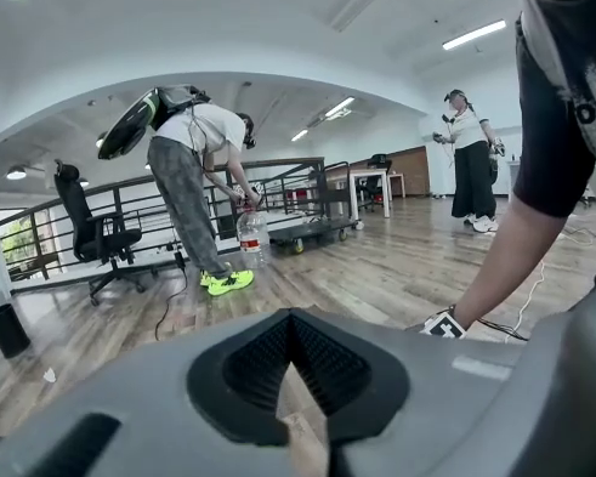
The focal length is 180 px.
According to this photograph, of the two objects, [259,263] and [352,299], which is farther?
[259,263]

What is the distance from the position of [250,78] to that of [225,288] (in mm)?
2508

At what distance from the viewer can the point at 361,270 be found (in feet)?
3.917

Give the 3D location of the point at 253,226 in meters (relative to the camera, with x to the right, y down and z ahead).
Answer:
(-0.354, -0.094, 1.406)

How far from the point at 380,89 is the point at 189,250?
4061 millimetres

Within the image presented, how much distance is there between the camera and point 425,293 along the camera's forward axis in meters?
0.813

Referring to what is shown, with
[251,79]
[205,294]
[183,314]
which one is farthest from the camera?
[251,79]

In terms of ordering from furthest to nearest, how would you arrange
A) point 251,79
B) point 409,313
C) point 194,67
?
point 251,79, point 194,67, point 409,313

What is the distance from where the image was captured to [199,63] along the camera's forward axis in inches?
54.96

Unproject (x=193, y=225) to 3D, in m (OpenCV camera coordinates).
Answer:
(-0.567, -0.067, 0.898)

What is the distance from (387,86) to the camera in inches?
108.70

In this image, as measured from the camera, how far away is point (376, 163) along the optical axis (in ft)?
10.073

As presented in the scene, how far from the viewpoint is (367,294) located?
916 millimetres

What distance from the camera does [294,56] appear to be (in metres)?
1.875

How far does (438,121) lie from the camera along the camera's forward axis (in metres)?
3.477

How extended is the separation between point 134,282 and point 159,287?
203 mm

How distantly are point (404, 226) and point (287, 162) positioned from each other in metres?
1.655

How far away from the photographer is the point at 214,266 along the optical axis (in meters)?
1.016

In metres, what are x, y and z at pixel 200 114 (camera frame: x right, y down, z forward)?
(-0.558, -0.717, 0.834)

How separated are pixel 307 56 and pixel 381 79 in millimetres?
1704

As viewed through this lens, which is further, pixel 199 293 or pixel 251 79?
pixel 251 79

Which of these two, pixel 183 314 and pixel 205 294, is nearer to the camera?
pixel 183 314

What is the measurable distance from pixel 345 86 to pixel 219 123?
2.611m
